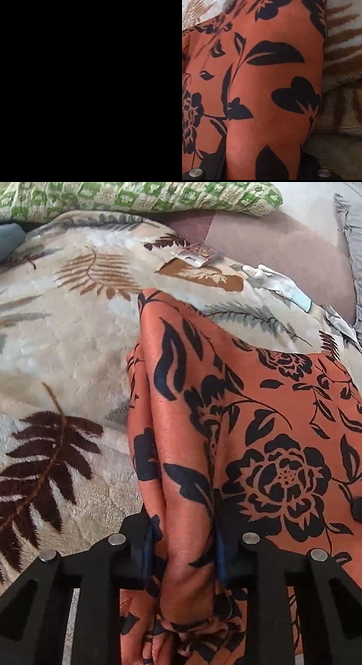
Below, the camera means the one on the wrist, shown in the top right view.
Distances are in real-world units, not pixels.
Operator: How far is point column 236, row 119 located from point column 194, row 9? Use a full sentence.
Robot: Going straight from point column 236, row 119 to point column 194, row 9 covers 411 millimetres.
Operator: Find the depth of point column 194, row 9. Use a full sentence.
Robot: The camera sees point column 194, row 9 at a depth of 385 millimetres.
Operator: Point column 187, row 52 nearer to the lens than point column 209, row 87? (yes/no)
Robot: no
